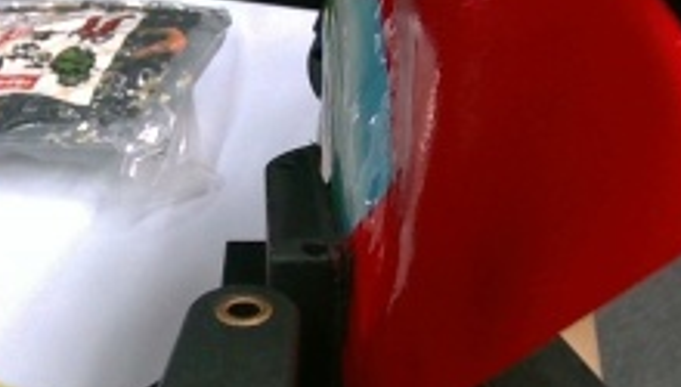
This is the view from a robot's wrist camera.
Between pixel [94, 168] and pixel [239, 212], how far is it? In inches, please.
3.4 inches
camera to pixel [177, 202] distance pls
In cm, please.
34.7 centimeters
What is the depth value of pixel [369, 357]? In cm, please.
7.5 centimeters
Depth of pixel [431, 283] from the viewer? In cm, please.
6.7 centimeters
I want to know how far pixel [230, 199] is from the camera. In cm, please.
35.2 centimeters
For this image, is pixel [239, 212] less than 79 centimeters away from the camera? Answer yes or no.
yes
